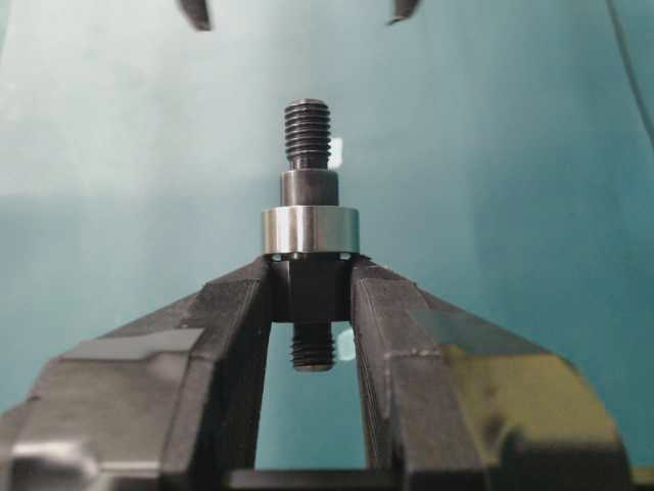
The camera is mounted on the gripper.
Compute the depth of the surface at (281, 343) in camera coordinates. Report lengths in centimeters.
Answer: ~28.9 centimeters
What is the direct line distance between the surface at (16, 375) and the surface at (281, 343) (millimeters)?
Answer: ~119 millimeters
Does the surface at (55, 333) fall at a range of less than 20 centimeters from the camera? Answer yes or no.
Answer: No
